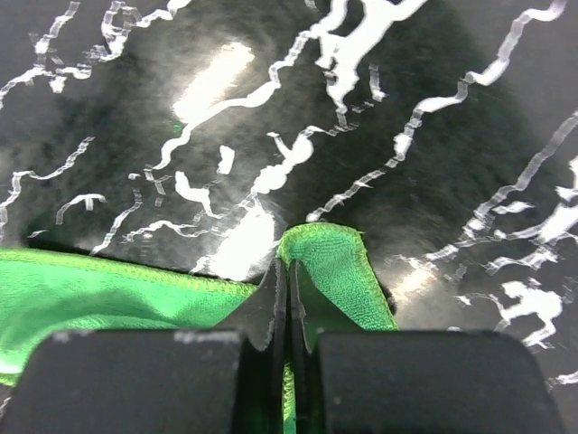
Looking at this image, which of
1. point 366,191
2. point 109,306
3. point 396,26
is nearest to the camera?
point 396,26

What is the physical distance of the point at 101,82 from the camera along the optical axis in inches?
5.38

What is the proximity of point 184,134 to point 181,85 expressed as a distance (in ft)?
0.06

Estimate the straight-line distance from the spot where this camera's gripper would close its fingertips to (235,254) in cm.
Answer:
2.5

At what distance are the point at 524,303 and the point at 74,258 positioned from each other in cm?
20.0

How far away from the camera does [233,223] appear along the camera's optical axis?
0.15m

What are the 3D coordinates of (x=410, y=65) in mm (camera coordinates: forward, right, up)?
(122, 41, 54)

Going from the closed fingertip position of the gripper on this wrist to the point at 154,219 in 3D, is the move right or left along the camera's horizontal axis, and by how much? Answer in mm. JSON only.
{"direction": "left", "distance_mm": 58}

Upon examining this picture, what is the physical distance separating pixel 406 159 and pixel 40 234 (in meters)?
0.17

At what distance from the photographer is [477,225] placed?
138 millimetres

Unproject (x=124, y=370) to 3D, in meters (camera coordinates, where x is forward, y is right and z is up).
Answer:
(0.032, -0.015, -0.014)

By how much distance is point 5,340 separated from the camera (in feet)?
0.54

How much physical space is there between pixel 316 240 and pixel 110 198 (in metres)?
0.09

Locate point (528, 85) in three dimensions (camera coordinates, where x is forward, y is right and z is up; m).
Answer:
(0.120, 0.081, 0.046)

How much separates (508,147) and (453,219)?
1.26 inches

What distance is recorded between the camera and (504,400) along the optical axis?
0.098 ft

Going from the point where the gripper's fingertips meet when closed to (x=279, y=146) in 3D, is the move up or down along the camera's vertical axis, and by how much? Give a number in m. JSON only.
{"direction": "up", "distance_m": 0.048}

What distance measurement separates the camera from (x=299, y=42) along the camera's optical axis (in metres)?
0.12

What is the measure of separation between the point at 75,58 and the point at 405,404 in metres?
0.16

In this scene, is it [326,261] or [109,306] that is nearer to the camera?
[326,261]

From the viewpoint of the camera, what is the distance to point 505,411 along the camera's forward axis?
29mm

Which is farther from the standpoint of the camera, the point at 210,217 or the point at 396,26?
the point at 210,217

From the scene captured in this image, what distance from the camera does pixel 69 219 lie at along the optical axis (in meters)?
0.16

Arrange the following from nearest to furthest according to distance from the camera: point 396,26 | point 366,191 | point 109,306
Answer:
point 396,26, point 366,191, point 109,306

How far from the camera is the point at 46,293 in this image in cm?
16.8

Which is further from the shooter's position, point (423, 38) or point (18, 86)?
point (18, 86)

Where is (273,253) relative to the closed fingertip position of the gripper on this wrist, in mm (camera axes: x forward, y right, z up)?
(4, -7, 5)
